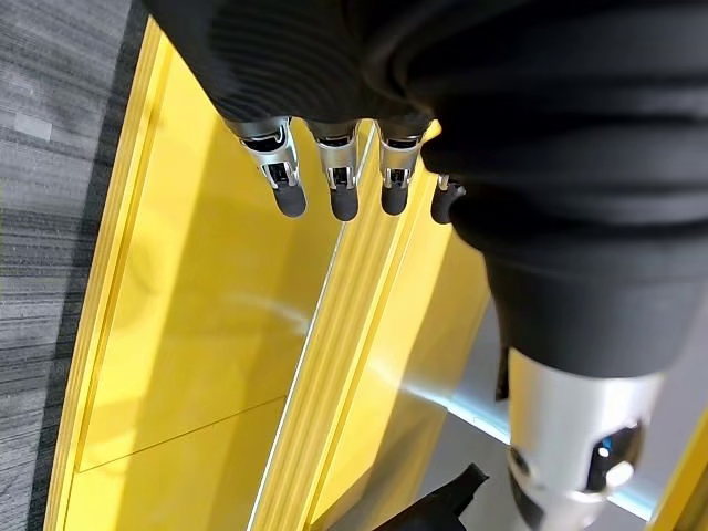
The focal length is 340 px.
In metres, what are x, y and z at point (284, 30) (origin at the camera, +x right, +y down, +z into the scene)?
(-0.014, -0.048, 0.065)

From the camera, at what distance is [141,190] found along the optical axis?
35.1cm

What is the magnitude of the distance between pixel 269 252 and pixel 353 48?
47.4cm

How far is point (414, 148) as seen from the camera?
136mm

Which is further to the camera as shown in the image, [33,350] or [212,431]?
[212,431]

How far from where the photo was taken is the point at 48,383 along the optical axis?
47.3cm

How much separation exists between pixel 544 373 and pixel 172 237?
0.418 metres

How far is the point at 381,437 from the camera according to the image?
0.934 feet

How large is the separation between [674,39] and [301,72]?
2.53 inches

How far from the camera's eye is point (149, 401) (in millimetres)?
432

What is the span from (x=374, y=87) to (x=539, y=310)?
5.3cm

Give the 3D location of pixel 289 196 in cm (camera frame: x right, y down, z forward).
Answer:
(-3.2, -3.9, 15.1)

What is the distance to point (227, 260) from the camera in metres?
0.462

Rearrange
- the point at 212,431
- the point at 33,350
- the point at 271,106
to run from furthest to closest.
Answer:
the point at 212,431, the point at 33,350, the point at 271,106

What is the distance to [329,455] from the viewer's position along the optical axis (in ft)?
0.713

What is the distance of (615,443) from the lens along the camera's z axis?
61mm

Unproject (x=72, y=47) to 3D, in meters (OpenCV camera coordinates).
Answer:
(-0.332, -0.275, 0.393)

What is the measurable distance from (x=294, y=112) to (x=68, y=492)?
0.508 meters

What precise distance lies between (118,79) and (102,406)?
1.320 ft

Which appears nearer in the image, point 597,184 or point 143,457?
point 597,184

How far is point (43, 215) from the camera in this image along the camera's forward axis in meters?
0.418

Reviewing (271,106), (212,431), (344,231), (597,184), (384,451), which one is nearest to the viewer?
(597,184)

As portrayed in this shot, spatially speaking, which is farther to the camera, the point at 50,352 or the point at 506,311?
the point at 50,352
